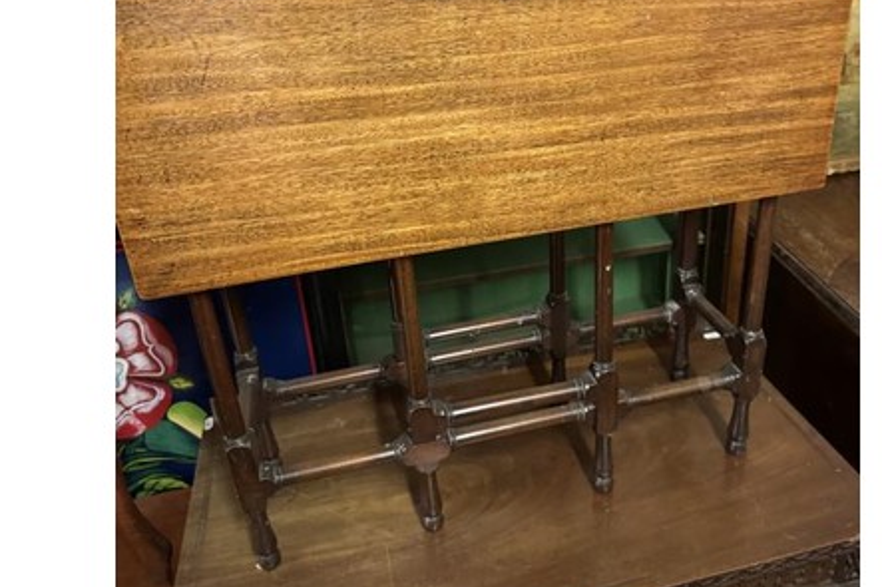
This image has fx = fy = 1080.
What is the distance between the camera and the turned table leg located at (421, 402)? 1219 mm
